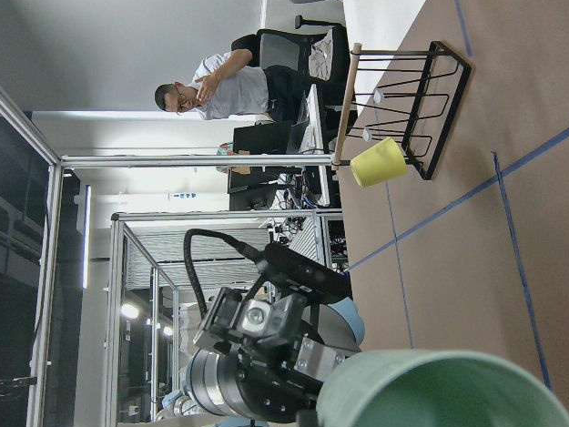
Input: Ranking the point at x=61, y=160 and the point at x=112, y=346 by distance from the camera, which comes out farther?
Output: the point at x=112, y=346
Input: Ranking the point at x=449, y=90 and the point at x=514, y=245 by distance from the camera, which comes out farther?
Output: the point at x=449, y=90
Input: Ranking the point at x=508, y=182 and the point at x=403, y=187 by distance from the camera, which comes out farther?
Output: the point at x=403, y=187
